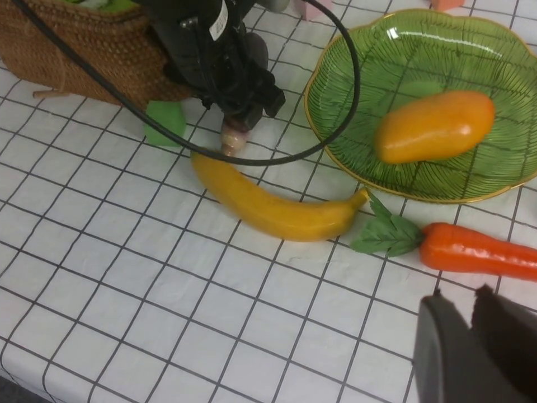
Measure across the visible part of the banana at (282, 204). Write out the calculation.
Real size ~ 14.6 cm
Edge pixels: (207, 189), (353, 219)
Apparent size = sqrt((353 - 207)**2 + (219 - 189)**2) = 149 px
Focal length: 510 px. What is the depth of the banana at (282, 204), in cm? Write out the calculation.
Distance from the camera = focal length * real size / apparent size = 510 * 14.6 / 149 = 50.0 cm
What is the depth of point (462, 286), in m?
0.449
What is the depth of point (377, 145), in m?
0.488
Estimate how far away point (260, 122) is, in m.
0.565
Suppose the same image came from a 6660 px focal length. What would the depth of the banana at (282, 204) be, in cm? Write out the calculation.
Distance from the camera = focal length * real size / apparent size = 6660 * 14.6 / 149 = 652.6 cm
